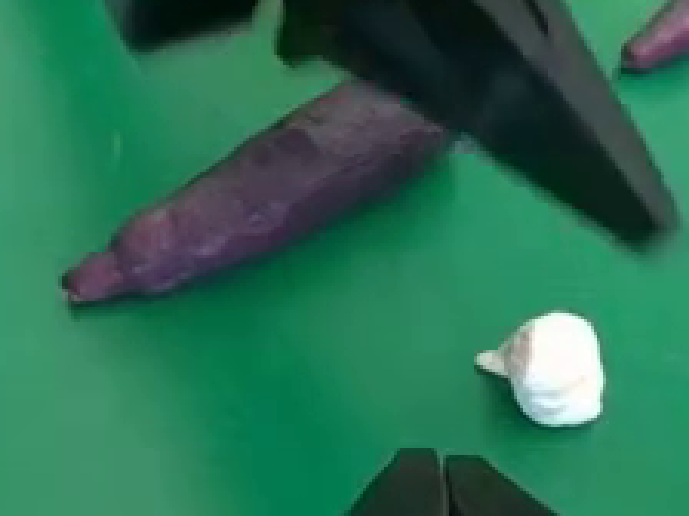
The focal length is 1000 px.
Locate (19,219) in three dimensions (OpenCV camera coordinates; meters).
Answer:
(-0.116, -0.013, 0.360)

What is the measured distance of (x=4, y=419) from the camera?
30.8 cm

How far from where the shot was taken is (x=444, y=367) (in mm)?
328

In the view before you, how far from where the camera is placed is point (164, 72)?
41.5 centimetres

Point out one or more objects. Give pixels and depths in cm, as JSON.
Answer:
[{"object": "small garlic bulb", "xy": [545, 363], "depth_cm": 30.2}]

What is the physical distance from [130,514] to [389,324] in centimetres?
10.6

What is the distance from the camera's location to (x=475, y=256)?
1.178 ft

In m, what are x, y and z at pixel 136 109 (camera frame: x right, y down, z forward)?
(-0.082, -0.058, 0.399)

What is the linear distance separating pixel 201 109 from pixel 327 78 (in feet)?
0.178

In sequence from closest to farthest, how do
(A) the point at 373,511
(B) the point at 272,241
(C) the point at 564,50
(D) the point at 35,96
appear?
(A) the point at 373,511 < (C) the point at 564,50 < (B) the point at 272,241 < (D) the point at 35,96

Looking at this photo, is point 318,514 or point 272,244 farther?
point 272,244

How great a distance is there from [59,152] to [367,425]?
0.164m

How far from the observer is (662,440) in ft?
1.030

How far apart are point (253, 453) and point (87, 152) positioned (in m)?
0.145

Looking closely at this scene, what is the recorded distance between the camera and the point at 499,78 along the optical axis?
0.167 metres

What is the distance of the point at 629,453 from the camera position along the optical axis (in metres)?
0.311

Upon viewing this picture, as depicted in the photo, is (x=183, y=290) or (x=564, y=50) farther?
(x=183, y=290)

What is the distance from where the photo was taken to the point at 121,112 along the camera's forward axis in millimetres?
398
